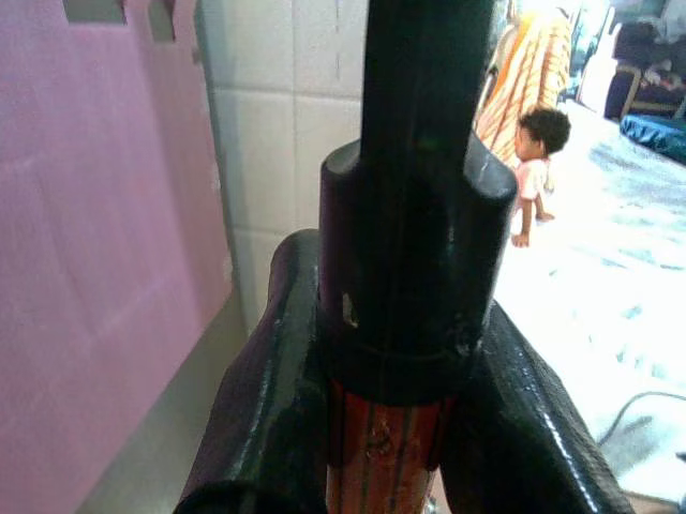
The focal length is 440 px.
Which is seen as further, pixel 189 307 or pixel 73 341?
pixel 189 307

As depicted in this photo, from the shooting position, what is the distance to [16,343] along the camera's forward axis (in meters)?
0.305

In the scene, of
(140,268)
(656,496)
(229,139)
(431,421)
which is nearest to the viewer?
(431,421)

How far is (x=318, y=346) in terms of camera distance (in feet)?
0.210

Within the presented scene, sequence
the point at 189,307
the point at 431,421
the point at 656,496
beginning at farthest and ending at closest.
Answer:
the point at 656,496 → the point at 189,307 → the point at 431,421

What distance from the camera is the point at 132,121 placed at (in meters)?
0.404

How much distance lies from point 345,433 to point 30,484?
380mm

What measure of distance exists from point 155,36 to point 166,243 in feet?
0.685

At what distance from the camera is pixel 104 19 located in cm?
36.2

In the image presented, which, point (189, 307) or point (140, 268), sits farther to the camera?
point (189, 307)

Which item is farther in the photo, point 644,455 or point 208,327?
point 644,455

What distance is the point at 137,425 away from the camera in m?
0.450

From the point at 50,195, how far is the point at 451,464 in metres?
0.356

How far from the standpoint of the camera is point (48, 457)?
1.118ft

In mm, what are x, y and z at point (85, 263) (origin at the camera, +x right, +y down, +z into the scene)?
(-216, 6, 360)

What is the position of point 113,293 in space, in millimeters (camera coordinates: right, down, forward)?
(-212, 34, 396)

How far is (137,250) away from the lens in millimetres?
426

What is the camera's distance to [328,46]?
56.7 centimetres

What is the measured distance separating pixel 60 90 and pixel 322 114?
347 mm

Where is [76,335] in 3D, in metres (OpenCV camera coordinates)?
(-0.221, 0.065, 0.357)

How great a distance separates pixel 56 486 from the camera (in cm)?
35.0

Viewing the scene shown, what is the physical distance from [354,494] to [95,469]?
421 mm

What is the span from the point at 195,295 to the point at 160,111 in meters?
0.222
